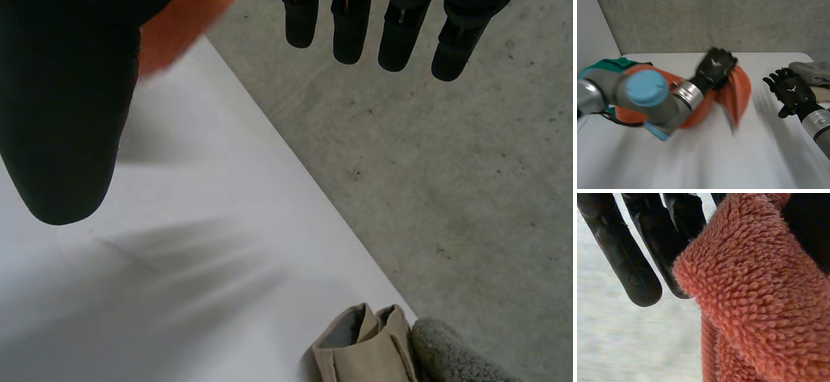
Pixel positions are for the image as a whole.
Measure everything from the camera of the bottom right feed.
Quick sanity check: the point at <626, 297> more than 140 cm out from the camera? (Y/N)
N
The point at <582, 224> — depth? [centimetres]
About 72.6 cm.
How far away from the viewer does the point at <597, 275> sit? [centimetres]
67.7 cm, roughly.
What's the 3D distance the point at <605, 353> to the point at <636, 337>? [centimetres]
They're about 8.3 cm apart.
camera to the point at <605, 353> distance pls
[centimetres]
59.2 cm, roughly.
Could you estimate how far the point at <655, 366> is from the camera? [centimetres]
63.8 cm from the camera.
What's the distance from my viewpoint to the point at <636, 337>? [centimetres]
It's about 65.0 cm away.
